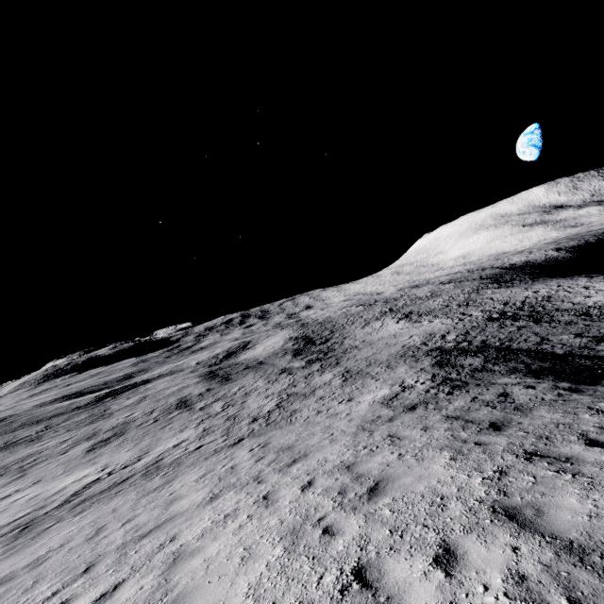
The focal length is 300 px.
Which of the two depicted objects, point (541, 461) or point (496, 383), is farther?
point (496, 383)

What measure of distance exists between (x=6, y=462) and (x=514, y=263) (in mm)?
101490

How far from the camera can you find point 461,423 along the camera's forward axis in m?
8.83

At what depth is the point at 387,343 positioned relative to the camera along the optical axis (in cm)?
3694

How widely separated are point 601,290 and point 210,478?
146ft

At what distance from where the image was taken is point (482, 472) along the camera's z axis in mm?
5465

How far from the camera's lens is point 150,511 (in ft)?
30.1

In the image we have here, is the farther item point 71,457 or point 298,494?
point 71,457

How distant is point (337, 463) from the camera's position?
8133 mm

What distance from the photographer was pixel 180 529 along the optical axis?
711 centimetres

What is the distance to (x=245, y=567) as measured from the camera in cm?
470

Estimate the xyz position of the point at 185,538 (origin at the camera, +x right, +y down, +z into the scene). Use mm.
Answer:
(-2530, 5131, 6555)

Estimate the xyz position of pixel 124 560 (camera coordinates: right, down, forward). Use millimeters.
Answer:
(-3847, 5582, 6531)

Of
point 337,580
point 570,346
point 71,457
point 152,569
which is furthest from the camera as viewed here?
point 71,457

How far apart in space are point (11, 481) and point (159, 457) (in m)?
14.1

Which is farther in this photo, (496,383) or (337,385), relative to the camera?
(337,385)

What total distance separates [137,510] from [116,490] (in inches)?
179

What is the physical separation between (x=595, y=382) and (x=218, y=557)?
12.9 m

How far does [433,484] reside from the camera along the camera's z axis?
5523 millimetres

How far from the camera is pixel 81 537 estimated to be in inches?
348

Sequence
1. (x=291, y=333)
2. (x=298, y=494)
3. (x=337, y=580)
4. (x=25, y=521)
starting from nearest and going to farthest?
1. (x=337, y=580)
2. (x=298, y=494)
3. (x=25, y=521)
4. (x=291, y=333)

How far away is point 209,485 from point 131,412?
30.5 m

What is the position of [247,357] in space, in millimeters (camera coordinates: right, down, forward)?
(-10377, 10557, 57750)
